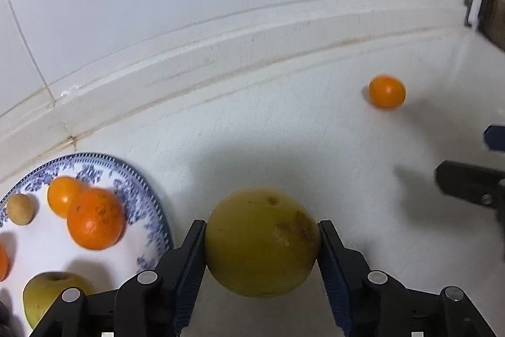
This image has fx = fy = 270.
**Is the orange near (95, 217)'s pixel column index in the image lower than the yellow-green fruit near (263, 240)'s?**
Yes.

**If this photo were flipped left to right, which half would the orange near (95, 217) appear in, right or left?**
Right.

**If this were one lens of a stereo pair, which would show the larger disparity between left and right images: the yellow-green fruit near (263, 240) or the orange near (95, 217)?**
The yellow-green fruit.

